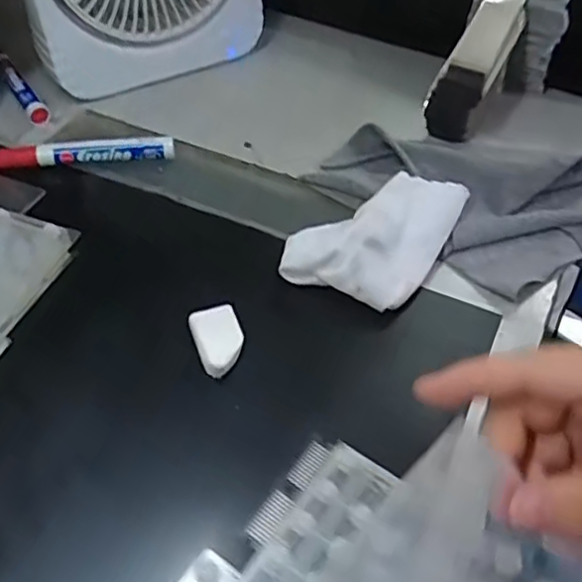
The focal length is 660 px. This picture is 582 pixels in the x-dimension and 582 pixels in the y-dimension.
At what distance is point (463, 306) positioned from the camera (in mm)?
401

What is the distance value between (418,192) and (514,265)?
2.97 inches

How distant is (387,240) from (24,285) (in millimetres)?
219

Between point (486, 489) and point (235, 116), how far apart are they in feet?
1.218

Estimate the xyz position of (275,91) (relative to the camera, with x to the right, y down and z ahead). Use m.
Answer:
(-0.014, -0.172, 0.562)

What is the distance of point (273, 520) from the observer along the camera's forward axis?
0.302m

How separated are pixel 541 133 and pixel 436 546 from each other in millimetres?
466

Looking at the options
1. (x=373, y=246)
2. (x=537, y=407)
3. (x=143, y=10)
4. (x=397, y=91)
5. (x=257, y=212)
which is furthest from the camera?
(x=397, y=91)

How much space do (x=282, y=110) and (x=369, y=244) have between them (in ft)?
0.664

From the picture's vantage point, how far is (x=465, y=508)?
0.254 meters

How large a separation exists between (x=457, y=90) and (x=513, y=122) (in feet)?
0.468

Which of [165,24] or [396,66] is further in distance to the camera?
[396,66]

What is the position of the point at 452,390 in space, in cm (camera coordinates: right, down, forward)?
(6.3, 3.9, 26.1)

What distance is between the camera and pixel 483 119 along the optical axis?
597mm

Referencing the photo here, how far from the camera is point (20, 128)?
0.521 meters

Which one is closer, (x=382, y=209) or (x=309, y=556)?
(x=309, y=556)

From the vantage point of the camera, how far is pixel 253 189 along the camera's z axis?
1.547 feet

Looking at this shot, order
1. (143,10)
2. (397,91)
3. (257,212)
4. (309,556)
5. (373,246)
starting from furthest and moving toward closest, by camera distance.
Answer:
(397,91) → (143,10) → (257,212) → (373,246) → (309,556)

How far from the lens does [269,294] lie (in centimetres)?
39.4

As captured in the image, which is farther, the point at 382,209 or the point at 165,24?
the point at 165,24

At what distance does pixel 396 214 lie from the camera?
40.8 cm

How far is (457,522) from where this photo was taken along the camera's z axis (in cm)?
25.4

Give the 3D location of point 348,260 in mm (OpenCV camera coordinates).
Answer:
(33, -18, 384)
